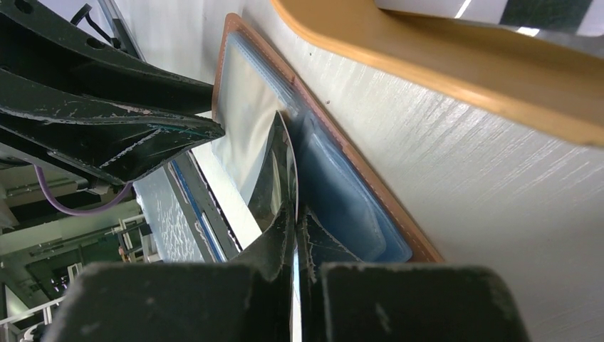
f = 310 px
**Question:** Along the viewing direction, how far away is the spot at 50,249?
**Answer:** approx. 433.6 centimetres

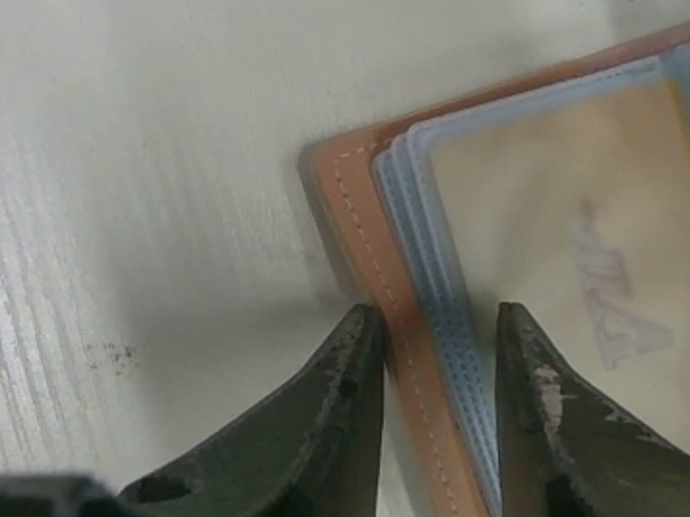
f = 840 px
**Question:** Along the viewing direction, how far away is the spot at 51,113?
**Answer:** approx. 14.3 centimetres

